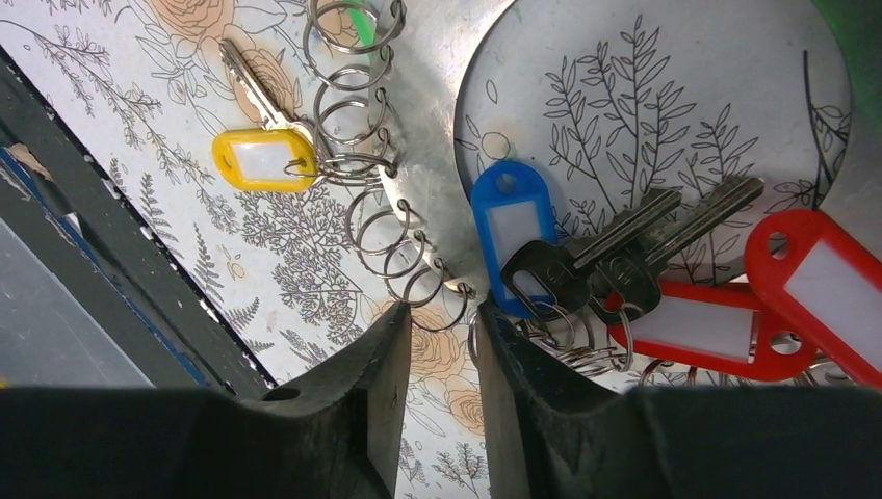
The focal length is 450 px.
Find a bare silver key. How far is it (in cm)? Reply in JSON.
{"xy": [632, 269], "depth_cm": 11.9}
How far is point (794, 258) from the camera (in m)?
0.100
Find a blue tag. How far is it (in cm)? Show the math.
Pixel: (510, 192)
Edges: (482, 247), (555, 230)
Apparent span = sqrt((555 - 482)^2 + (247 - 230)^2) = 75 px
True span: about 2.2 cm
Distance = focal length * true span / apparent span = 450 * 2.2 / 75 = 13.2 cm
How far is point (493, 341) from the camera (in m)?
0.105
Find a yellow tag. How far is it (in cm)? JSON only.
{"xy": [255, 153], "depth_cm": 15.9}
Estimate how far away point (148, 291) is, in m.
0.251
